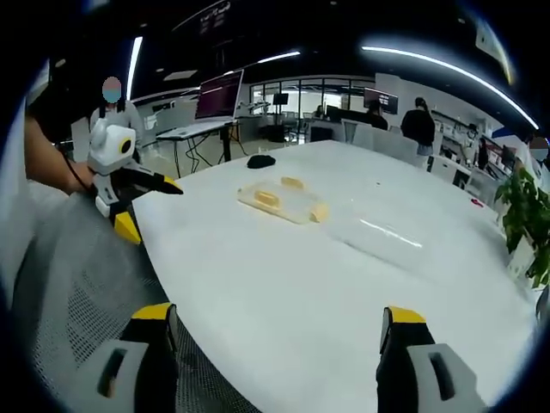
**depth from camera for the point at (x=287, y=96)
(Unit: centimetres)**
371.9 cm.

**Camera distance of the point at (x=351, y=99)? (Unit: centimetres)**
358.8 cm.

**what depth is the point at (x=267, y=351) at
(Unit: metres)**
0.148 m.

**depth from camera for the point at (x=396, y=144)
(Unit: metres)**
0.877 m.

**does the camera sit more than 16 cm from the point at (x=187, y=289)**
Yep.

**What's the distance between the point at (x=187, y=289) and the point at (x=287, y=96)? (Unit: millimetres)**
4715 mm.

